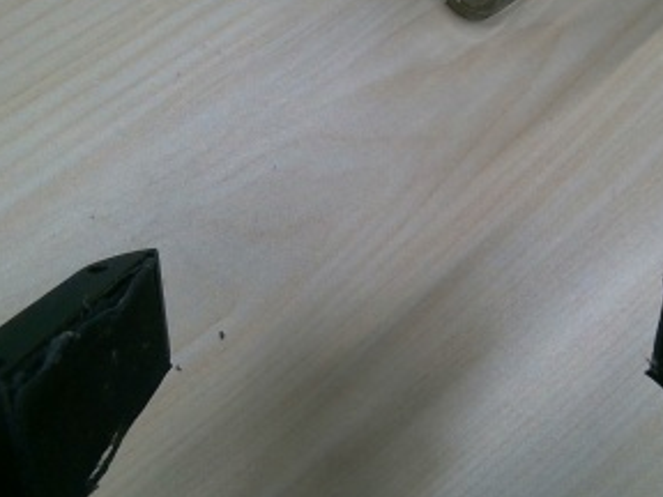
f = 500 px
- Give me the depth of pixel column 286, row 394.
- ~0.132 m.
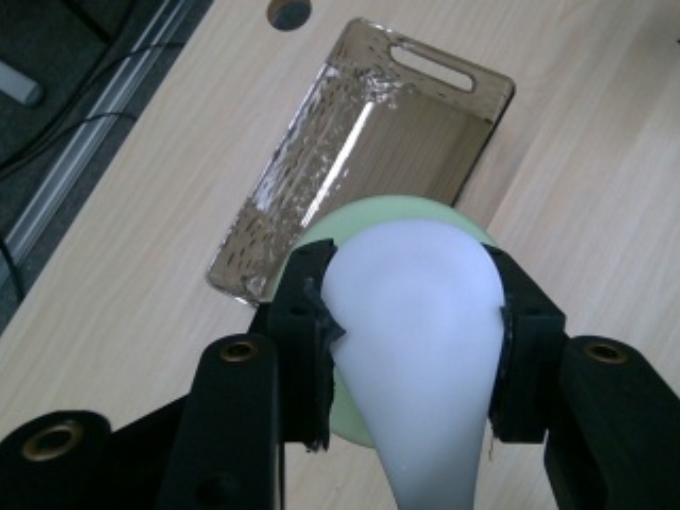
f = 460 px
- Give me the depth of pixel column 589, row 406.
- ~0.059 m.
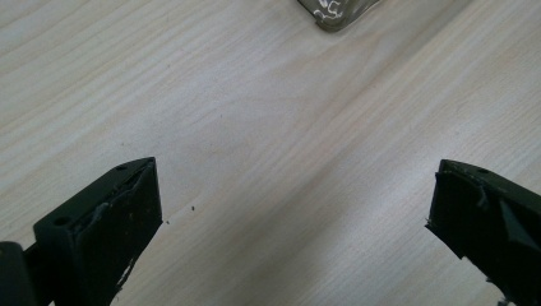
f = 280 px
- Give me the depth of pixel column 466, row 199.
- ~0.065 m.
